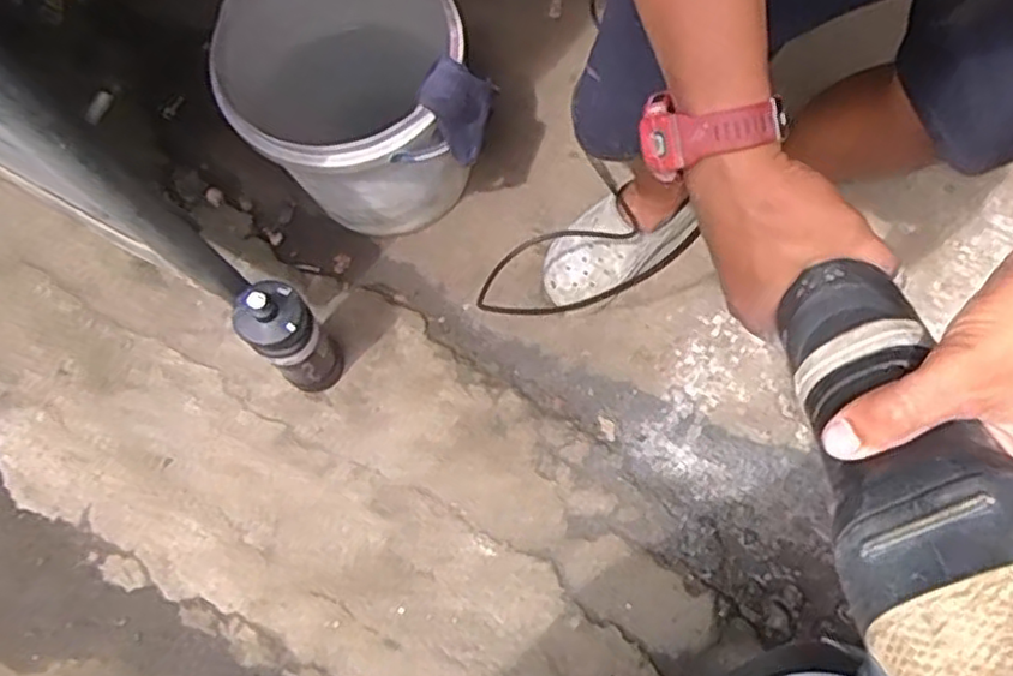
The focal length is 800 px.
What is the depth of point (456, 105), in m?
0.97
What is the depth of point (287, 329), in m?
1.00
